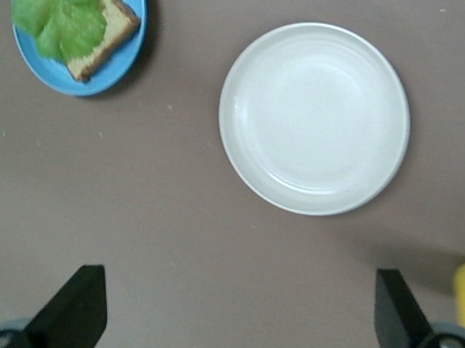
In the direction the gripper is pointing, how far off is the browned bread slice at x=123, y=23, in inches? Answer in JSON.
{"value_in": 15.3}
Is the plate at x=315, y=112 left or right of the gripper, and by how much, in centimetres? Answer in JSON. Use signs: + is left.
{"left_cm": -5.7}
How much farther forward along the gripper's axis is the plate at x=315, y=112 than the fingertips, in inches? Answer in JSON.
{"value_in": 13.1}
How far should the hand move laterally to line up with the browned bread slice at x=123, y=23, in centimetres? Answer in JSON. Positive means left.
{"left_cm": 16.3}
